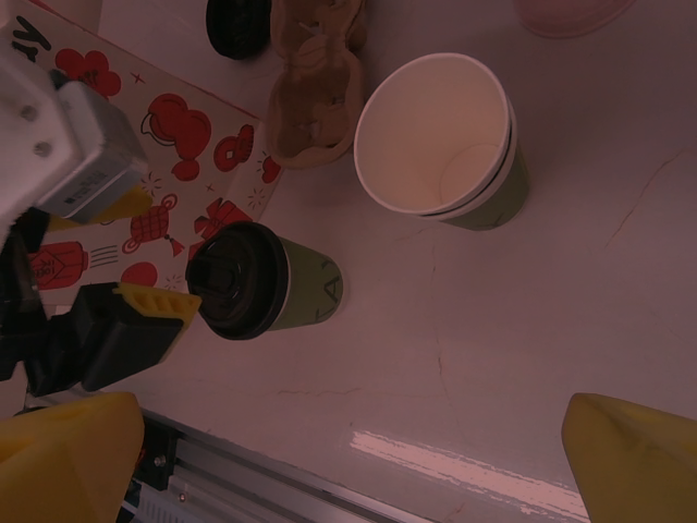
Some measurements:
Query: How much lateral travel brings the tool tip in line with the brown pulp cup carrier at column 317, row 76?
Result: left 3cm
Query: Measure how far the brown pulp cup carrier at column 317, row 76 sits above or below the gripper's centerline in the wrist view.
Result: up 5cm
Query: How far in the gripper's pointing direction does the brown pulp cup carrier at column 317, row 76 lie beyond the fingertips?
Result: 36cm
